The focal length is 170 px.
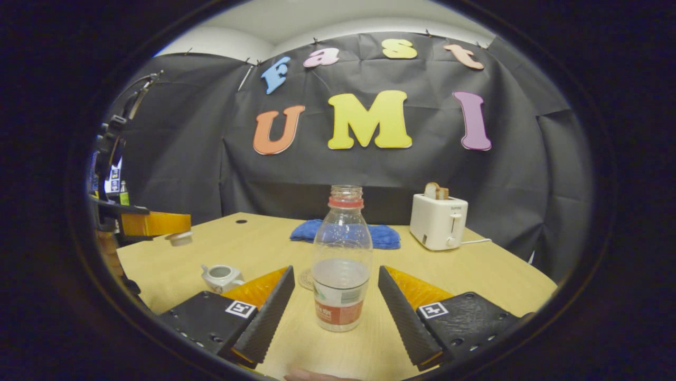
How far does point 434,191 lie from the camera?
49.8 cm

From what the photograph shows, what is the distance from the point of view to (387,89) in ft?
2.06

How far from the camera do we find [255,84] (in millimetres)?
973

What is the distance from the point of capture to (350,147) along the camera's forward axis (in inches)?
28.08

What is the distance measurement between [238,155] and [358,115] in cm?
81.5

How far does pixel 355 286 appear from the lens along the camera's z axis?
13.9 centimetres

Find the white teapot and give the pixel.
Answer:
(222, 276)

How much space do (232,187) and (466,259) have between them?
4.333 feet

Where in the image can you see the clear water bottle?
[342, 264]

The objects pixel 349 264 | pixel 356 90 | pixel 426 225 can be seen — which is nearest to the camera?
pixel 349 264

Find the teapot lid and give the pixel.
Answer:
(180, 238)

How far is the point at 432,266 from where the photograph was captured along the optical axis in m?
0.34

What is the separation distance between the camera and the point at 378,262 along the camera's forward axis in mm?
387

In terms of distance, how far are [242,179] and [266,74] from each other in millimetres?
991

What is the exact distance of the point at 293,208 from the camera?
2.773ft

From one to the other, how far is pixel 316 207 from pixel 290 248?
1.188 ft

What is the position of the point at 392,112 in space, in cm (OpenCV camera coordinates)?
(22.7, -39.7, 62.9)

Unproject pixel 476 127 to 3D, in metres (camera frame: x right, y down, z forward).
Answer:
(0.538, -0.301, 0.452)

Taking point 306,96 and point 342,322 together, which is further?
point 306,96

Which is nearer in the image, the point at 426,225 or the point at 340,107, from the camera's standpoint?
the point at 426,225
